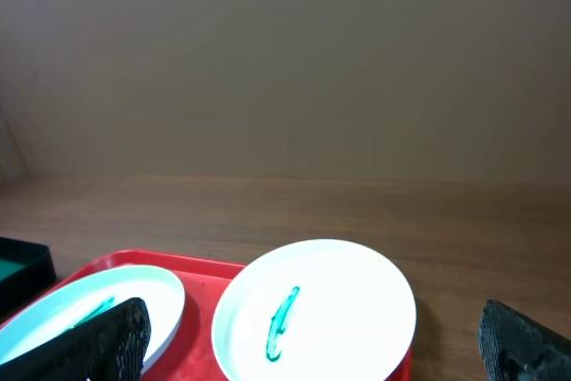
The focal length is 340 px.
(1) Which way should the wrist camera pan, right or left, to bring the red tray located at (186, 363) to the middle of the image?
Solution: left
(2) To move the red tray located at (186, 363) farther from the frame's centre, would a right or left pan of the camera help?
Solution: right
